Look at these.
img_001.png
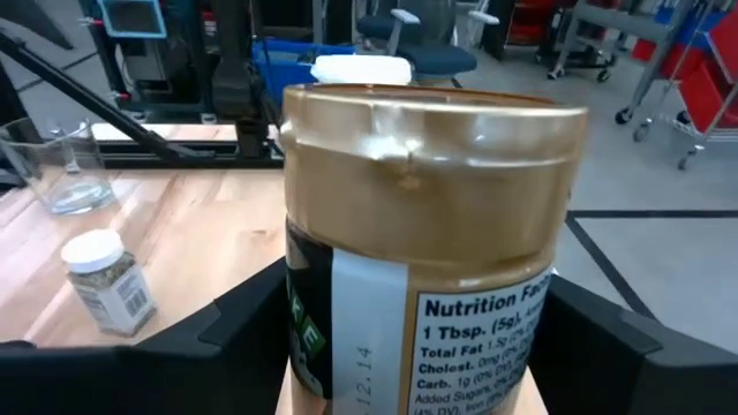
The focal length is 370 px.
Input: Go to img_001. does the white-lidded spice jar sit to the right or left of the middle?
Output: left
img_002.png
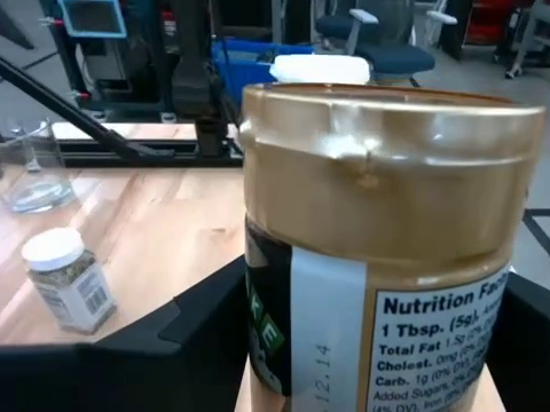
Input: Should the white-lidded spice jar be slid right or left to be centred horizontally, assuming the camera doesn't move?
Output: right
